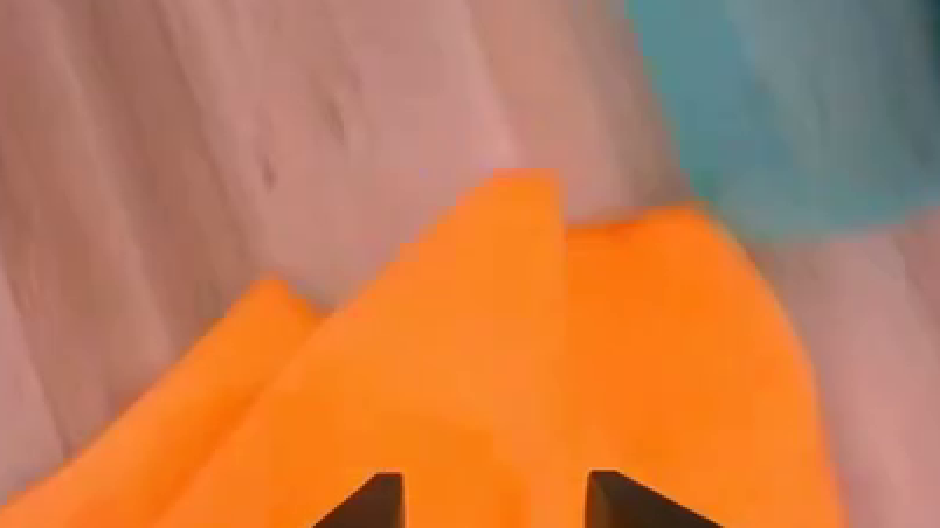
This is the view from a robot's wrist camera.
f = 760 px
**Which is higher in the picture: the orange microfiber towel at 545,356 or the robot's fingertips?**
the orange microfiber towel at 545,356

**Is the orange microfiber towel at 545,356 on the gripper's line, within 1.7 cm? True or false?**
false

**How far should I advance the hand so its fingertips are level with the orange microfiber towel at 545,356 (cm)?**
13.7 cm

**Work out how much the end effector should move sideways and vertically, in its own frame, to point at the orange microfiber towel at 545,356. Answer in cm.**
3.0 cm to the right, 2.8 cm down

